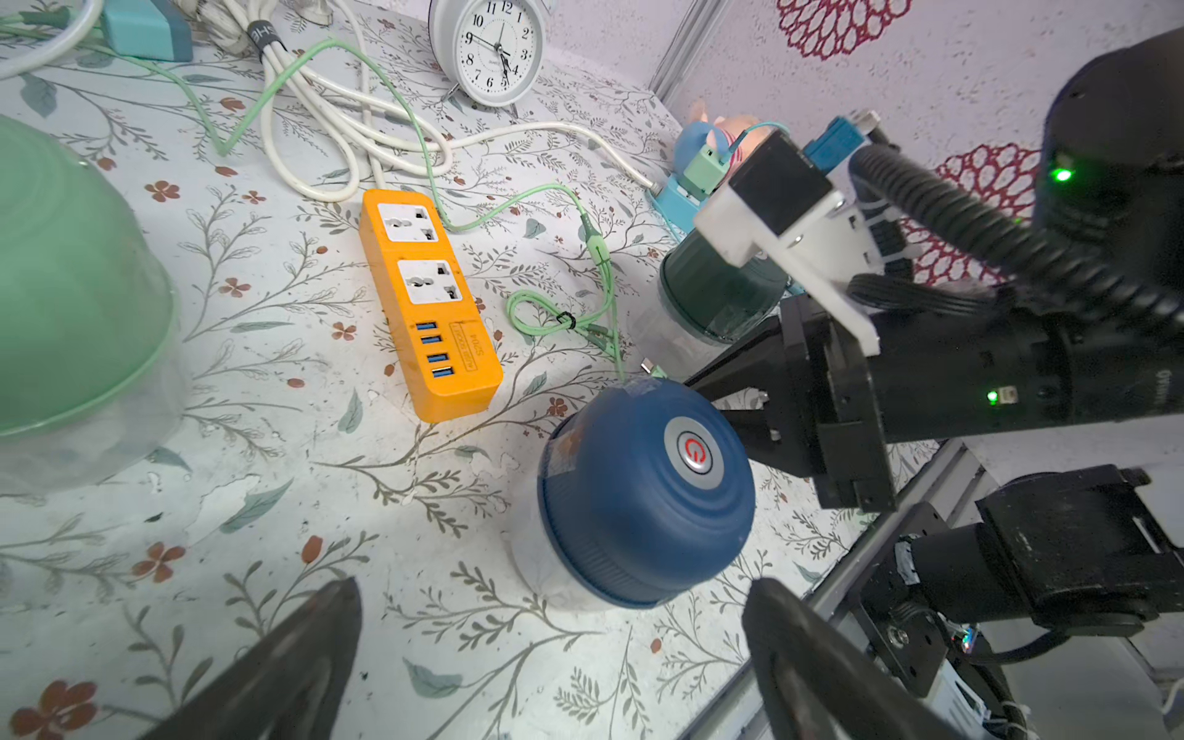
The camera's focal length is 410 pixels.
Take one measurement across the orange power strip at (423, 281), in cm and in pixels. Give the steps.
True size ≈ 15.7 cm
Opposite edges: (394, 191), (466, 414)
Apparent size = √((466 − 394)² + (414 − 191)²) = 234 px
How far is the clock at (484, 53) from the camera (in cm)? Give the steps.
True size ≈ 10.9 cm
Opposite edges: (433, 53), (542, 53)
Apparent size = 542 − 433 = 109 px
Distance = focal length × true size ÷ apparent size = 410 × 10.9 ÷ 109 = 41.0 cm
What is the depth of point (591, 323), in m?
0.348
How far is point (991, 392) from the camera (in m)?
0.157
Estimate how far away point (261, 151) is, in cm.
29.7
